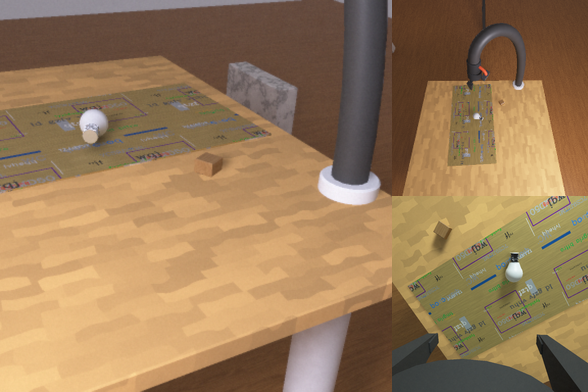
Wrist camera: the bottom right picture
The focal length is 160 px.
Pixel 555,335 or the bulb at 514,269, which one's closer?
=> the bulb at 514,269
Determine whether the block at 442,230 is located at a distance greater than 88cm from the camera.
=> no
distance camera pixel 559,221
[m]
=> 0.409m
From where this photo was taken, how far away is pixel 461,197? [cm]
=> 41.1cm
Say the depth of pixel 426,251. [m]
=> 0.452m
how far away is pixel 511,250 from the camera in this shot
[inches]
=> 17.2in
